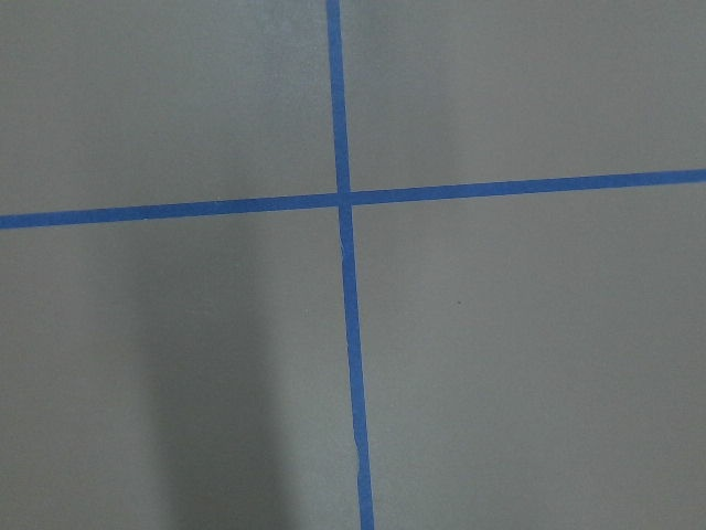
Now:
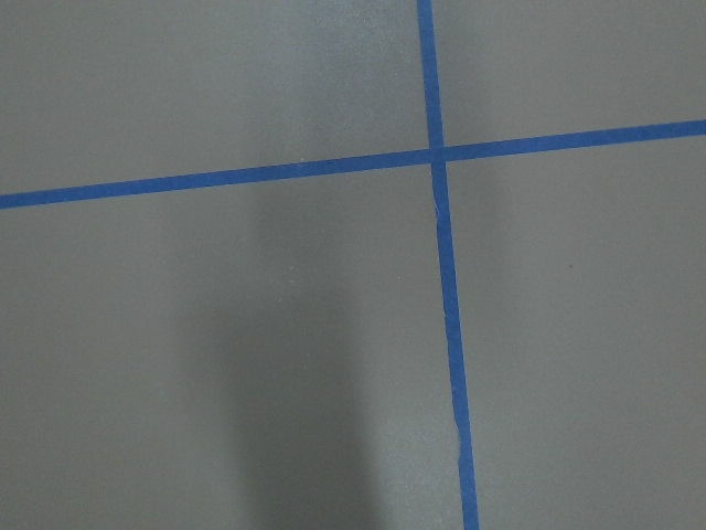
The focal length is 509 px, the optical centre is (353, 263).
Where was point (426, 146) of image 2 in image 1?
[334, 190]
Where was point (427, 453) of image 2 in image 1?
[329, 470]
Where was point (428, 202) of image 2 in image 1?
[335, 242]
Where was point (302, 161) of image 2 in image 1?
[220, 200]
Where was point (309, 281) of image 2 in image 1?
[223, 311]
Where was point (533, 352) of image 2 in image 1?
[425, 379]
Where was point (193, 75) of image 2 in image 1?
[116, 114]
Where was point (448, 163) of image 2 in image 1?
[354, 207]
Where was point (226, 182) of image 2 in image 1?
[146, 217]
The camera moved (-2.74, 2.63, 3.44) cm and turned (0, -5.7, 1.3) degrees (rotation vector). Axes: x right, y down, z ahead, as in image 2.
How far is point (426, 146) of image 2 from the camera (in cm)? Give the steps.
Same point in image 1: (334, 190)
Lens distortion: small
With the camera's turn undone = (334, 190) rotated by (0, 5.7, -1.3) degrees = (383, 190)
Disparity in y = 190 - 146 = 44 px
Pixels from centre = 190 - 263 = -73 px
Depth = (focal length · move down - pixels from centre · move ahead) / disparity = (509 · 2.63 - (-73) · 3.44) / 44 = (1338.67 - (-251.12)) / 44 = 1589.79 / 44 = 36.1 cm
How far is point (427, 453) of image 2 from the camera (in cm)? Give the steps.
Same point in image 1: (329, 470)
Lens distortion: small
With the camera's turn undone = (329, 470) rotated by (0, 5.7, -1.3) degrees = (384, 470)
Disparity in x = 384 - 427 = -43 px
Pixels from centre = 384 - 353 = 31 px
Depth = (focal length · move right - pixels from centre · move ahead) / disparity = (509 · (-2.74) - 31 · 3.44) / (-43) = (-1394.66 - 106.64) / (-43) = -1501.3 / (-43) = 34.9 cm
